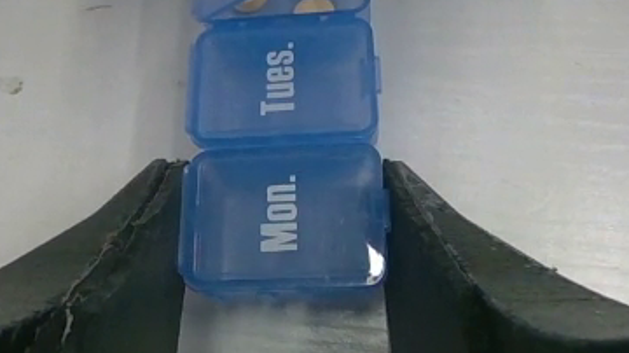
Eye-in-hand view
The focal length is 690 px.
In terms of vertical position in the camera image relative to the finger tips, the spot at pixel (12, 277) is further down.
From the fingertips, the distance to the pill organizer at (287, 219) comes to 20 millimeters.
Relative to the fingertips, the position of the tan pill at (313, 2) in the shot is higher.
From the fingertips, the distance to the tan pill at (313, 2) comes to 39 millimeters.
